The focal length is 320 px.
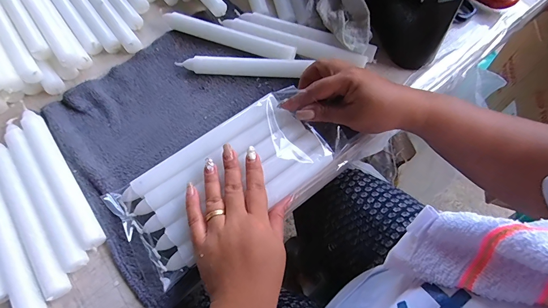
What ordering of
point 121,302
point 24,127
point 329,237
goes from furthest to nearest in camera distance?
point 329,237
point 24,127
point 121,302

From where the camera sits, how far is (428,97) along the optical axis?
1.053 ft

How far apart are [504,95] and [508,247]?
646 mm

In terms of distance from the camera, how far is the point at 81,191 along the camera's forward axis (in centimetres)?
34.5

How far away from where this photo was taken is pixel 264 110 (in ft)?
1.183

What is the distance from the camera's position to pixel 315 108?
1.120 feet

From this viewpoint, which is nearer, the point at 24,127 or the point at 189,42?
the point at 24,127

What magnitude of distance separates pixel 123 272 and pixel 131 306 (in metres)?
0.032

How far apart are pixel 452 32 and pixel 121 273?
0.516 metres

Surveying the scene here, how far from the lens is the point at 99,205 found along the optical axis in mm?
337

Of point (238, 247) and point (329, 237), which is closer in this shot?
point (238, 247)

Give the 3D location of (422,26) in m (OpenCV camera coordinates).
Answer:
(0.187, -0.161, 0.403)

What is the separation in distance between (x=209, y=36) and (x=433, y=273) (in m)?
0.386

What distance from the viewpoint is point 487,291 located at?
0.197m

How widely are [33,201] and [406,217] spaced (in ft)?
1.528

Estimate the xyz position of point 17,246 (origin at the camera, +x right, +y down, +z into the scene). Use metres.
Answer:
(-0.251, 0.090, 0.312)

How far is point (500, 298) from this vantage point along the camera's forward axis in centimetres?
19.2

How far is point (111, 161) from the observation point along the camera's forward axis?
14.26 inches

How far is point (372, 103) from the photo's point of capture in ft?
1.040

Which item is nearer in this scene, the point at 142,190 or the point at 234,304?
the point at 234,304

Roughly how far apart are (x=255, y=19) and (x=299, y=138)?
199 mm

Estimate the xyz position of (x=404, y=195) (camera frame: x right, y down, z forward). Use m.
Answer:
(0.208, 0.066, 0.509)

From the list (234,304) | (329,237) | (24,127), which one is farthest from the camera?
(329,237)
